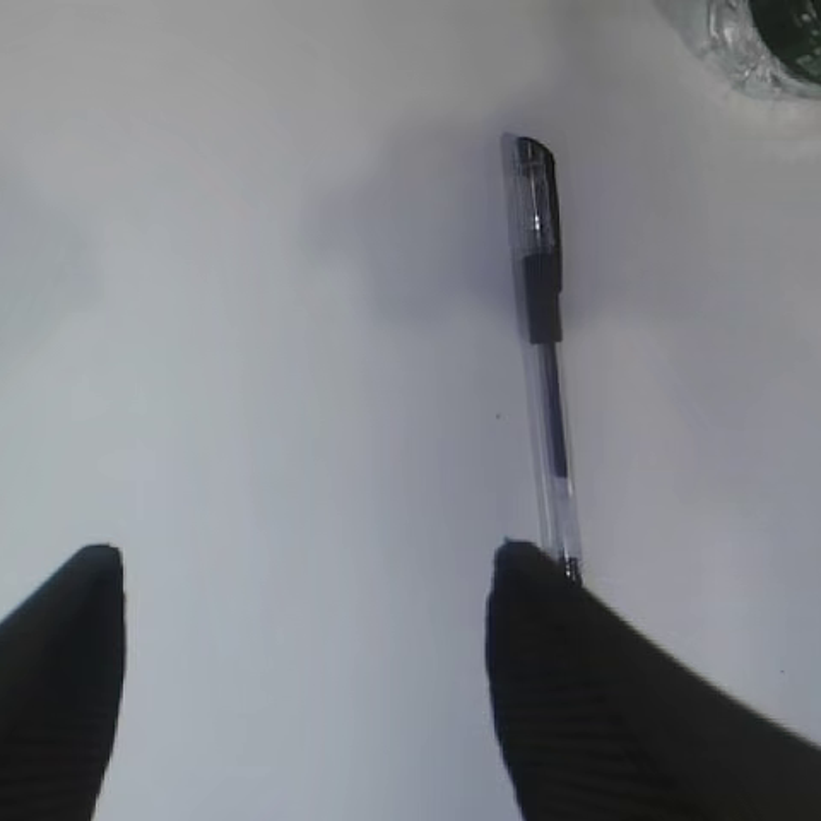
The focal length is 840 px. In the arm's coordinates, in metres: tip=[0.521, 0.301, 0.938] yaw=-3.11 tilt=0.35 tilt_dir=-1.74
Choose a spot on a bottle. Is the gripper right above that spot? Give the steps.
Bottle: pixel (775, 47)
Going straight down, the gripper lands at: (265, 462)
Offset right in the picture: about 0.154 m
Offset up in the picture: about 0.131 m
Picture right, in the arm's axes = (cos(yaw), sin(yaw)) = (cos(-3.11), sin(-3.11)) = (-1.000, -0.032)
Picture up, in the arm's axes = (-sin(yaw), cos(yaw)) = (0.032, -1.000)
Move = offset right * picture right + offset up * picture up = 0.154 * (-1.000, -0.032) + 0.131 * (0.032, -1.000) = (-0.150, -0.136) m
New position = tip + move = (0.521, 0.301) + (-0.150, -0.136) = (0.371, 0.165) m
Distance to move = sqrt((-0.150)^2 + (-0.136)^2) = 0.202 m
Lined up (within 0.02 m)? 0.202 >= 0.02, so no
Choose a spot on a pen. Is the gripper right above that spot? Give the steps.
Pen: pixel (536, 209)
Going straight down, the gripper lands at: (265, 462)
Offset right in the picture: about 0.090 m
Offset up in the picture: about 0.085 m
Picture right, in the arm's axes = (cos(yaw), sin(yaw)) = (cos(-3.11), sin(-3.11)) = (-1.000, -0.032)
Picture up, in the arm's axes = (-sin(yaw), cos(yaw)) = (0.032, -1.000)
Move = offset right * picture right + offset up * picture up = 0.090 * (-1.000, -0.032) + 0.085 * (0.032, -1.000) = (-0.087, -0.088) m
New position = tip + move = (0.521, 0.301) + (-0.087, -0.088) = (0.434, 0.213) m
Distance to move = sqrt((-0.087)^2 + (-0.088)^2) = 0.124 m
Lined up (within 0.02 m)? 0.124 >= 0.02, so no
